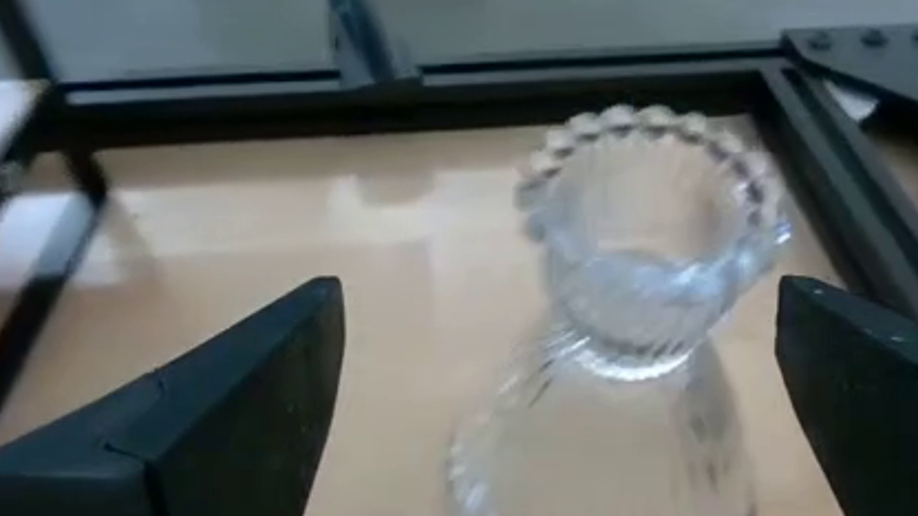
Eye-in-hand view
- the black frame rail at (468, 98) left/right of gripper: left
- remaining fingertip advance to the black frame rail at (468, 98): 6.0 inches
